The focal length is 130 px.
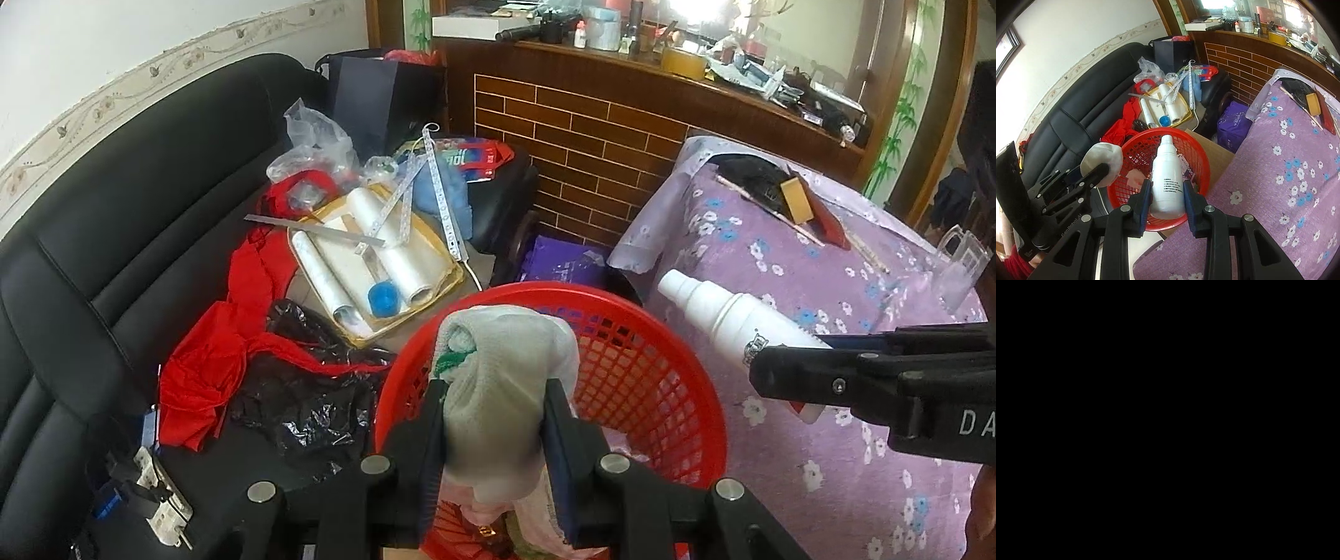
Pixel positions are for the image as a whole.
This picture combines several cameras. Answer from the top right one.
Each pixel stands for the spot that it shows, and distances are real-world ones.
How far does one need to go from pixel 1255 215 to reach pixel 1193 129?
21.77 inches

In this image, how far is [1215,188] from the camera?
0.732 ft

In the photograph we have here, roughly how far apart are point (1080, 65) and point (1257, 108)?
4.119ft

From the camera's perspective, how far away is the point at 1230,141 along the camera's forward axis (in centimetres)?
84.6

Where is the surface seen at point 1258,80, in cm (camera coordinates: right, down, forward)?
(58.4, -42.9, 60.2)

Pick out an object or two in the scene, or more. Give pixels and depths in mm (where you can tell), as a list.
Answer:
- white plastic spray bottle (1168, 179): 108 mm
- purple bag (1232, 127): 808 mm
- yellow box (1313, 103)
- purple flowered cloth (1286, 172)

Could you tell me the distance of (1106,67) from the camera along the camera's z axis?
2.562 ft

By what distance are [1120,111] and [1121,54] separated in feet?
1.56

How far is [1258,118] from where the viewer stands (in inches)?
10.16

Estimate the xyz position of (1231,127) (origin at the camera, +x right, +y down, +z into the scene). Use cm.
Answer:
(44.6, -14.2, 81.0)

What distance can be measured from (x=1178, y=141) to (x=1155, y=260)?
0.816 feet

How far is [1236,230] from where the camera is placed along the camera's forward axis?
61 millimetres

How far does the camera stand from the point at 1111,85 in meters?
0.84

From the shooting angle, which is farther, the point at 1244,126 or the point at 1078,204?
the point at 1244,126

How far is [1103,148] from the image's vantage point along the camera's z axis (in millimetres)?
168

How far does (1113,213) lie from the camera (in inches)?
2.77

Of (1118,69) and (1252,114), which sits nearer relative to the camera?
(1252,114)

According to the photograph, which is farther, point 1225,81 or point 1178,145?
point 1225,81
